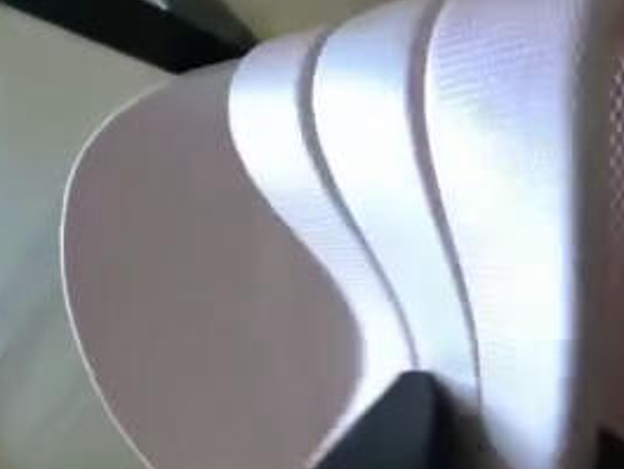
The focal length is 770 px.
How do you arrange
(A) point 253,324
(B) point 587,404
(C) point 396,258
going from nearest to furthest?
(B) point 587,404, (C) point 396,258, (A) point 253,324

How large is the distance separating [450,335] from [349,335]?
4.2 cm

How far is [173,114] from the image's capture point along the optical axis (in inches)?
5.54

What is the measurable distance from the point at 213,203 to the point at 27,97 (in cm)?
10.4

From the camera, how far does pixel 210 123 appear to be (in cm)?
13.8

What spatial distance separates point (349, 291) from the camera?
11.5 cm

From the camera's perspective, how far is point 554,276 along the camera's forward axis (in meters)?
0.075

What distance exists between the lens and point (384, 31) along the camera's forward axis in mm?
97

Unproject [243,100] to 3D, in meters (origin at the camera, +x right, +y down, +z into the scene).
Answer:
(-0.010, -0.020, 0.121)

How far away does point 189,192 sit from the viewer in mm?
142

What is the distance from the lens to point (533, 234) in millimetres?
77

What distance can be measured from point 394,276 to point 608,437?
34 millimetres

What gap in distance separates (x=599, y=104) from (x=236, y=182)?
0.255 feet

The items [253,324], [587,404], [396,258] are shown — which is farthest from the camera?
[253,324]

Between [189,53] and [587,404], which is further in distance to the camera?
[189,53]

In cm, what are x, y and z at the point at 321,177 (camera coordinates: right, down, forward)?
(0.2, -0.8, 10.7)

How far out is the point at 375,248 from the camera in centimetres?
10.1

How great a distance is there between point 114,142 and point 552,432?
0.098 metres

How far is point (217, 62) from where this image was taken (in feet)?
0.493

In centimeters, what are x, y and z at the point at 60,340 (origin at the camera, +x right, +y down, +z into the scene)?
(-6.4, 2.8, 20.4)

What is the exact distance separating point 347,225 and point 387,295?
1.1 centimetres

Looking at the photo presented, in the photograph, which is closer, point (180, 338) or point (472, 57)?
point (472, 57)

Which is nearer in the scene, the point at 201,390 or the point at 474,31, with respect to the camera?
the point at 474,31
